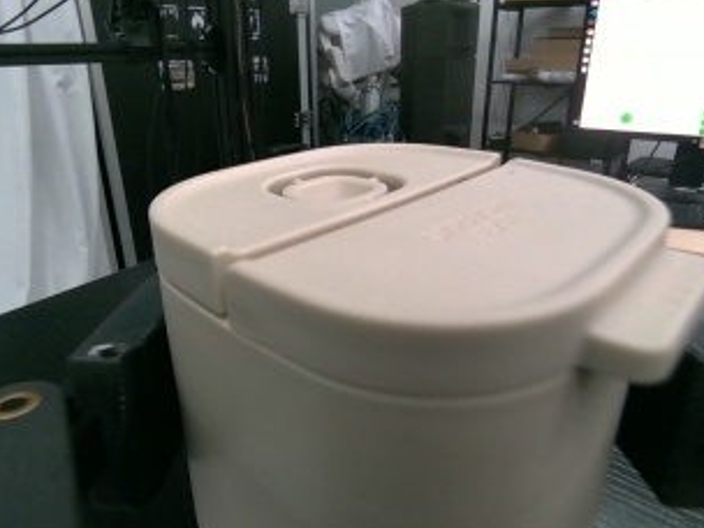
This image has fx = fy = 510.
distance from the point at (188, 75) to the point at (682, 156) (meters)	1.65
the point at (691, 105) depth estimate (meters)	1.24
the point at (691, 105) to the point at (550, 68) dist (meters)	1.60
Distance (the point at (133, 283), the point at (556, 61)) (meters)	2.84
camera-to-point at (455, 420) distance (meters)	0.06
